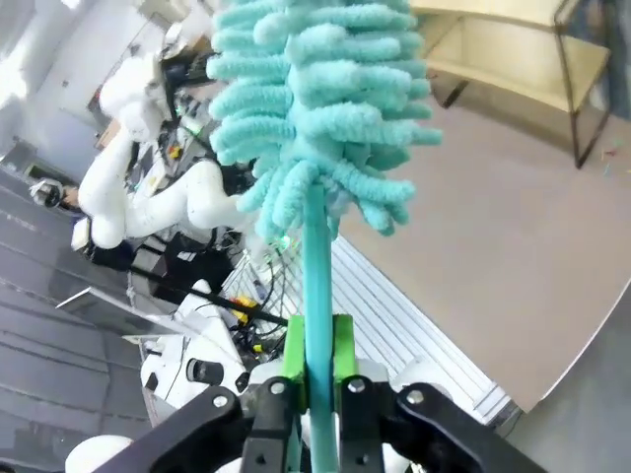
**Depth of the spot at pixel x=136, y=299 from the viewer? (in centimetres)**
399.0 cm

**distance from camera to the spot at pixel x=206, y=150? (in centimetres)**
248.7 cm

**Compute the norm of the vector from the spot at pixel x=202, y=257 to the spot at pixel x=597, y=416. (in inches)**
102.2 in

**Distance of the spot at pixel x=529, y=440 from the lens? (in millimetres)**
1024 mm

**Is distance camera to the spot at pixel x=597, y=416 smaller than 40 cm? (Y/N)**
N

